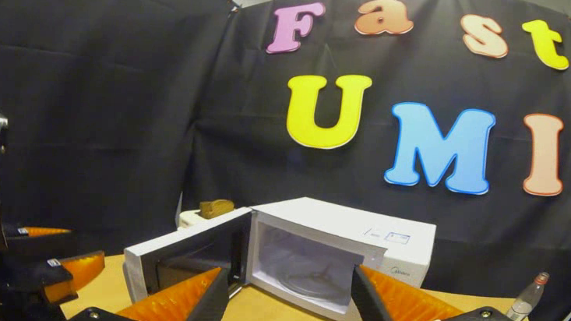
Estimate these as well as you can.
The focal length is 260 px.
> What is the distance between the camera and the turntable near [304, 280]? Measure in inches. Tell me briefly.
The turntable near [304, 280] sits 20.9 inches from the camera.
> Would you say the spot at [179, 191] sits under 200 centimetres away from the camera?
yes
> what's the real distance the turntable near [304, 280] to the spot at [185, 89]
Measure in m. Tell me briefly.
The straight-line distance between the turntable near [304, 280] and the spot at [185, 89] is 1.139 metres.
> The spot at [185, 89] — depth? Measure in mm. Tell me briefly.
From where the picture was taken, the spot at [185, 89] is about 1180 millimetres away.
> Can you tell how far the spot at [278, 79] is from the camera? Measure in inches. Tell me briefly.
The z-distance from the camera to the spot at [278, 79] is 40.5 inches.
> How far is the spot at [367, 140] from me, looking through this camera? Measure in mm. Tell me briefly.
The z-distance from the camera to the spot at [367, 140] is 813 millimetres.
